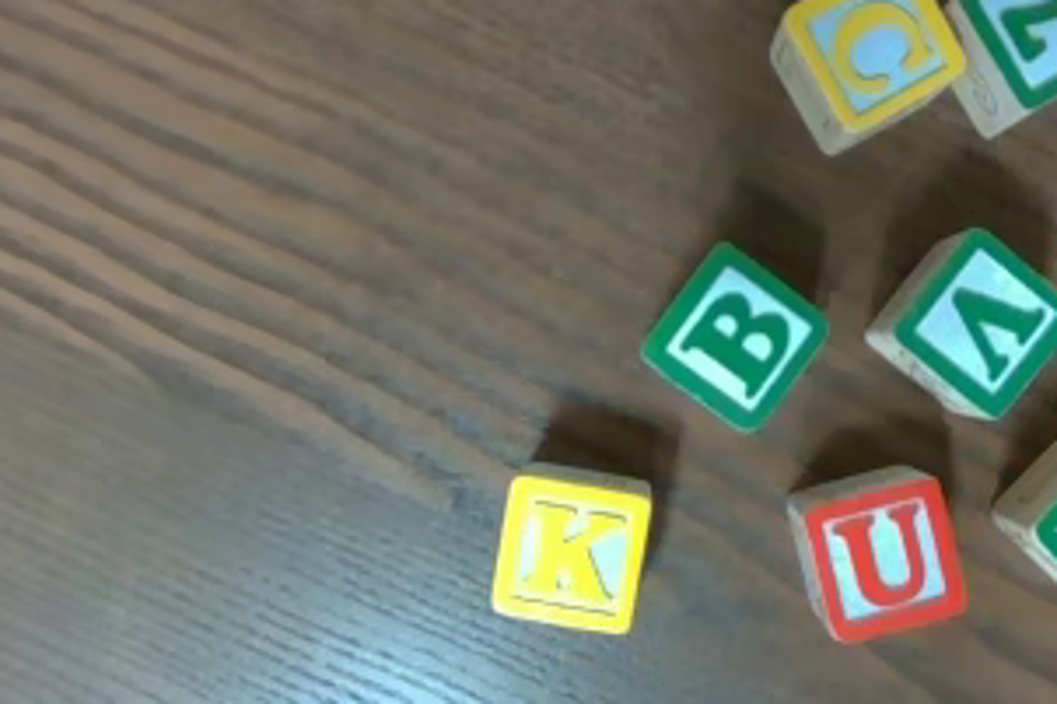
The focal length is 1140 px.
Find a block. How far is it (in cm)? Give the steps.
Position in the image: (978, 323)
Opposite edges: (924, 386), (1024, 264)
Size in the image = √((1024 − 924)² + (386 − 264)²) = 158 px
True size ≈ 3.3 cm
Distance from the camera = focal length × true size ÷ size in the image = 1140 × 3.3 ÷ 158 = 23.8 cm
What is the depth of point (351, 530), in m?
0.27
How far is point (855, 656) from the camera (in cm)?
27.4
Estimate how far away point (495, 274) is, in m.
0.27
